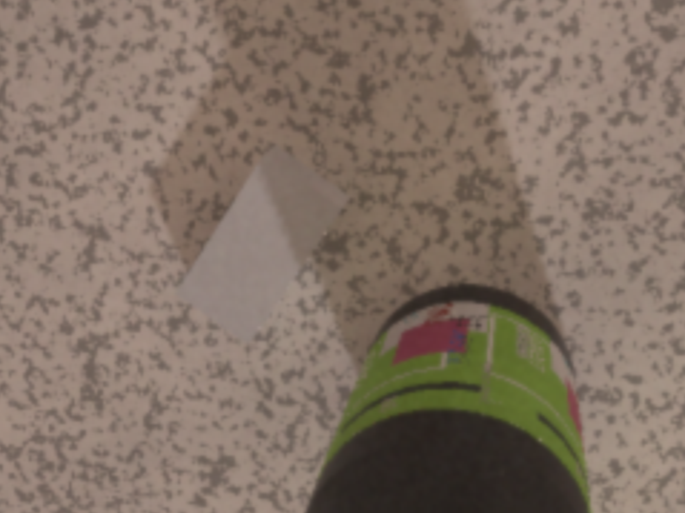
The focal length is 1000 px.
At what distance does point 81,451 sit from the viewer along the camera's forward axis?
11.54 inches

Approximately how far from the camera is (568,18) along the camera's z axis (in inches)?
9.27

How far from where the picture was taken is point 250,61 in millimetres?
251

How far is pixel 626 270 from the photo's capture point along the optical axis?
250 mm

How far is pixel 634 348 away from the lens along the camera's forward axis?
0.255 metres

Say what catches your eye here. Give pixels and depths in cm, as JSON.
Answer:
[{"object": "block", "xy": [262, 245], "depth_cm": 25.1}]

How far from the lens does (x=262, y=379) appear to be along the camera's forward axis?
0.906ft
